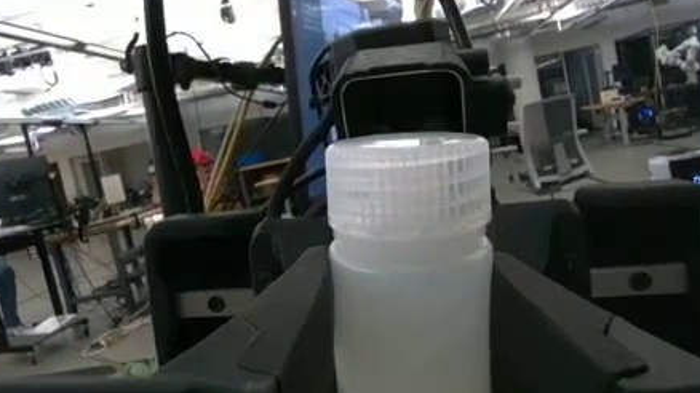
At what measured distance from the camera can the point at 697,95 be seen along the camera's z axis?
463.6cm

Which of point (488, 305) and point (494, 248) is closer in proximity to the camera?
point (488, 305)

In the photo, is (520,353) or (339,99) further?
(339,99)

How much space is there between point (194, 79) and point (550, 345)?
0.885 metres

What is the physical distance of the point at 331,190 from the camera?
0.096 m

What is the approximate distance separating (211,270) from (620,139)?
533.8 centimetres

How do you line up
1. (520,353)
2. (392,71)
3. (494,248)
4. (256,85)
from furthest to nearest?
(256,85) → (392,71) → (494,248) → (520,353)

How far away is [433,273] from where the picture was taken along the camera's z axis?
88 millimetres

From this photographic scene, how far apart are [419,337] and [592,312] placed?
28 millimetres

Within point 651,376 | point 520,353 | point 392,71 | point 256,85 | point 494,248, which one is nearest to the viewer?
point 651,376

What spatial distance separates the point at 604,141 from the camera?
15.891 feet

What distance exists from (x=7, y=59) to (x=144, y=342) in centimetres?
291.4

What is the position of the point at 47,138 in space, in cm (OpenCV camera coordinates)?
(-271.0, -52.5, 466.9)

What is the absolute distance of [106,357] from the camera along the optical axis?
3.244 meters

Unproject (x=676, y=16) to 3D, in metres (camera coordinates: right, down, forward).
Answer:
(2.995, -1.647, 4.572)

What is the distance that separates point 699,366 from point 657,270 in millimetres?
112

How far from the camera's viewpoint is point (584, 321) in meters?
0.073

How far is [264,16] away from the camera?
441.0cm

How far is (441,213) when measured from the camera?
87 mm

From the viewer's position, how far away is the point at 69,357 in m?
3.348

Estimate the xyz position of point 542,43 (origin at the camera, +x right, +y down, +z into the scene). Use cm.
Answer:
(179.1, -141.9, 470.7)

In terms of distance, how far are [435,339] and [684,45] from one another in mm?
5627
